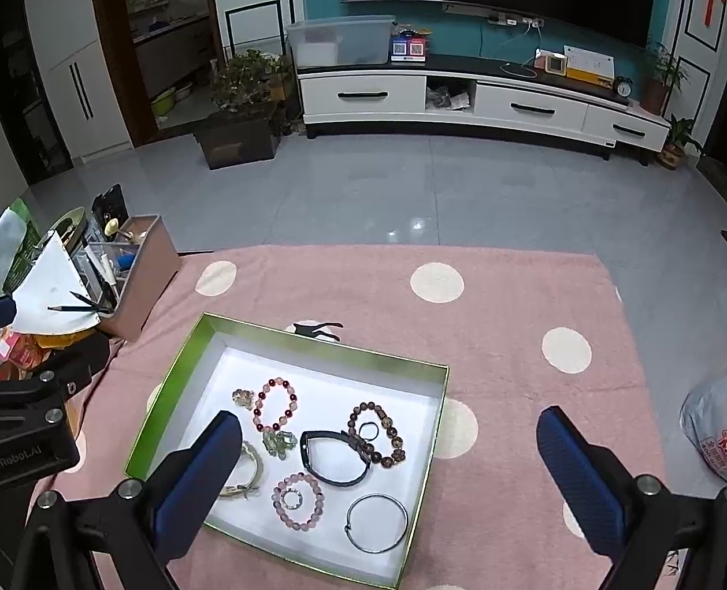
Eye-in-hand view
Looking at the spot at (x=600, y=70) and the spot at (x=520, y=488), the camera sits closer to the spot at (x=520, y=488).
Looking at the spot at (x=352, y=526) and the spot at (x=177, y=504), the camera sits closer to the spot at (x=177, y=504).
Looking at the spot at (x=133, y=313) and the spot at (x=278, y=81), the camera sits closer to the spot at (x=133, y=313).
